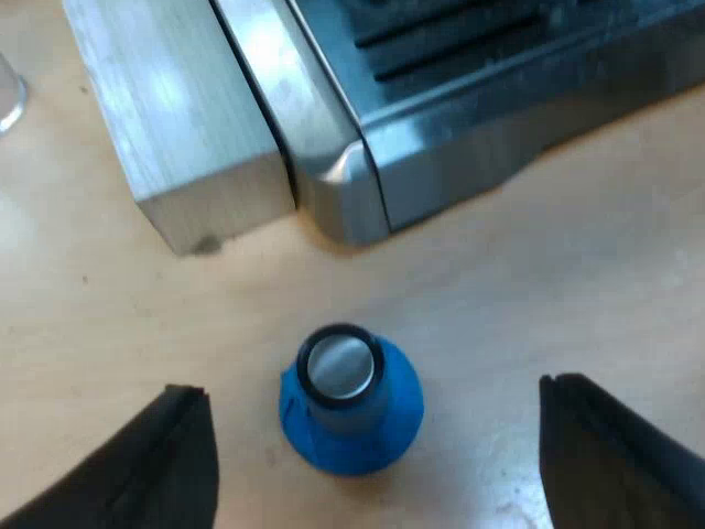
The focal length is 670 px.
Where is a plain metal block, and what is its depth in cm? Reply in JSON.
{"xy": [176, 121], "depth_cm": 23.1}
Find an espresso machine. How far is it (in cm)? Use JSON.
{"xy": [496, 99], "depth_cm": 22.7}
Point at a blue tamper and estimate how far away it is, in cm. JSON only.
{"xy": [350, 402], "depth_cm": 17.7}
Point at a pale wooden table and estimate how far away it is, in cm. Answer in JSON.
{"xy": [529, 254], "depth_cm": 26.5}
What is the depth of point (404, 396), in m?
0.23
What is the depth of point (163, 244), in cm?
27.1
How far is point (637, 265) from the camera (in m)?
0.26
